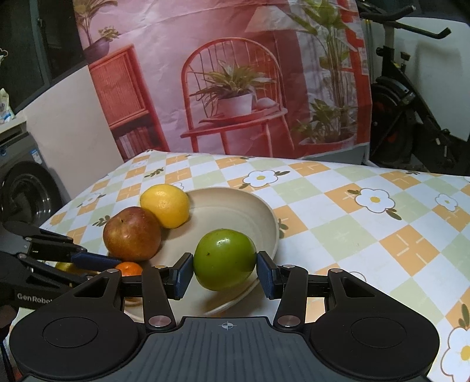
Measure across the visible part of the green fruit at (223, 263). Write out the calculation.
Physical size ≈ 4.2 cm
Edge pixels: (219, 291), (229, 229)
Size in pixels = √((229 - 219)² + (291 - 229)²) = 63 px
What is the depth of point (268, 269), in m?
0.11
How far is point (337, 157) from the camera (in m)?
1.02
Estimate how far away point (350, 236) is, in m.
0.20
